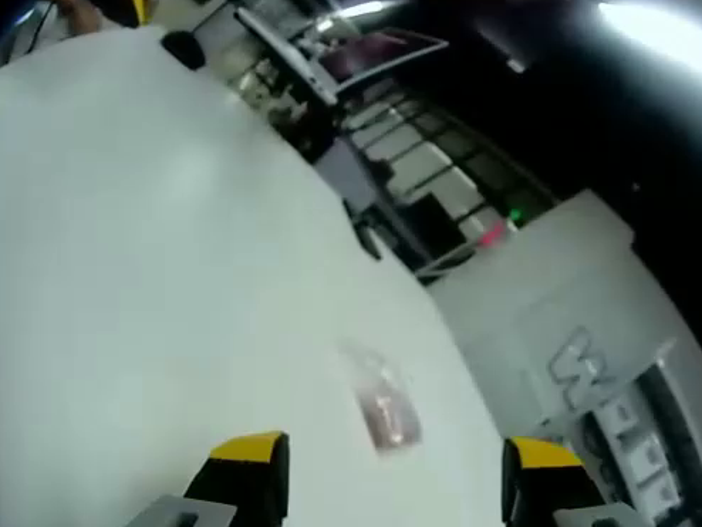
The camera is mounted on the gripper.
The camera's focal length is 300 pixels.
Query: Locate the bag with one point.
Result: x=387, y=406
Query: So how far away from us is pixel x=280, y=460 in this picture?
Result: 3.3 inches.
